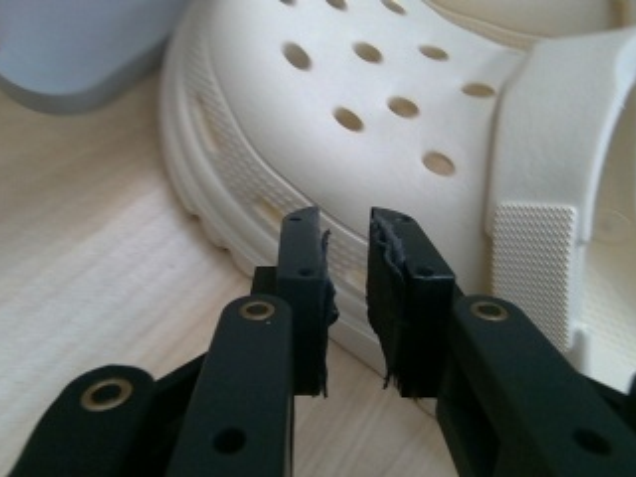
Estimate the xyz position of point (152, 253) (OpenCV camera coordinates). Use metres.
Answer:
(-0.059, 0.005, 0.152)

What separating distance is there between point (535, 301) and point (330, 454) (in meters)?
0.09

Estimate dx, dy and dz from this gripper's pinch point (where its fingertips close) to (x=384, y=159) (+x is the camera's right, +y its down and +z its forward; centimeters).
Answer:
(1.2, -2.3, 0.7)

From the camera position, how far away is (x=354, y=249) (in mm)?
110

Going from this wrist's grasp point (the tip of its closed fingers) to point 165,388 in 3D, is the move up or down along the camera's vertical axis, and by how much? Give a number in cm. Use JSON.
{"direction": "down", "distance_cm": 2.1}

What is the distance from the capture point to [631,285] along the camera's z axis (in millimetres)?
168

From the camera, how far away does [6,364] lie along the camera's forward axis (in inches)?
4.92

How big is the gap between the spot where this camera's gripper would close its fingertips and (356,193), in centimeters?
1.7

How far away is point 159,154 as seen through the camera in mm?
166

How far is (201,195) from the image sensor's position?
0.15m

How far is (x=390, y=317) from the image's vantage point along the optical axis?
0.08 meters

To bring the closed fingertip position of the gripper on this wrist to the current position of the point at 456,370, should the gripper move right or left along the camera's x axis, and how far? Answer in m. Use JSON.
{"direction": "right", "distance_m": 0.018}

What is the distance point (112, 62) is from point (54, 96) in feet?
0.08

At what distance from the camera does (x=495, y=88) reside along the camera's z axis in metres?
0.12

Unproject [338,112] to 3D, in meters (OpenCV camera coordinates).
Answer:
(0.006, -0.036, 0.123)

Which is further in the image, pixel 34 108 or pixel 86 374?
pixel 34 108

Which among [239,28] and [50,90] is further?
[50,90]

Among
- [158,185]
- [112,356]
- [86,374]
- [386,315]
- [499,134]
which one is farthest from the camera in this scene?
[158,185]

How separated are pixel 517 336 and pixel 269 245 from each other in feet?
0.28

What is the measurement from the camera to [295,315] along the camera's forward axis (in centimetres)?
7.9

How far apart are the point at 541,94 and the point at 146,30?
148mm

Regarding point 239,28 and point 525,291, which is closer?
point 525,291

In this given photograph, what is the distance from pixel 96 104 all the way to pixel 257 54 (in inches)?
3.03

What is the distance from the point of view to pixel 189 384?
0.223 feet

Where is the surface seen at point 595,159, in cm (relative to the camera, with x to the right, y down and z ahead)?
(6.1, -1.7, 9.6)

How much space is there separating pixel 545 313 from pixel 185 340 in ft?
0.36

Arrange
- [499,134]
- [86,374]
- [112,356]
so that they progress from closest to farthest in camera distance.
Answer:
[86,374] < [499,134] < [112,356]
